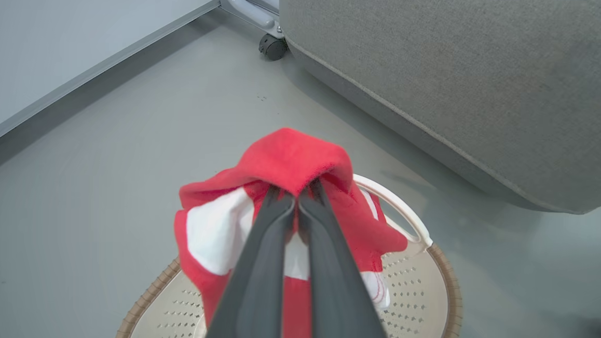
Tell me which of the spot at (161, 86) and the spot at (73, 54) sits nearer to the lens. Use a full sentence.
In the comparison between the spot at (161, 86) and the spot at (73, 54), the closer to the camera is the spot at (73, 54).

How far is the spot at (328, 217) from me, looking through this camera? Use a full sentence.
The depth of the spot at (328, 217) is 7.6 cm.

Which has the larger depth value, the spot at (549, 63) or the spot at (317, 151)? Use a full sentence.
Ranking the spot at (549, 63) and the spot at (317, 151) by depth, the farther comes out as the spot at (549, 63).

How much further from the lens than the spot at (558, 103) is the spot at (456, 219)? Use a full sentence.
From the viewpoint, the spot at (456, 219) is farther than the spot at (558, 103) by approximately 19.4 cm.

